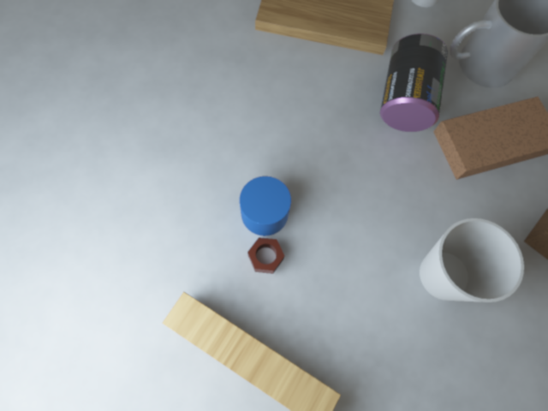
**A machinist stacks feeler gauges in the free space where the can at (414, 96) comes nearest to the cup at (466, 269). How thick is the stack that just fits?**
5.9 in.

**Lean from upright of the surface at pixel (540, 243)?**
0°.

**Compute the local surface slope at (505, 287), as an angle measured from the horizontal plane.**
81°.

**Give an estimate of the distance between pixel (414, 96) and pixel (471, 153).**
4.3 in.

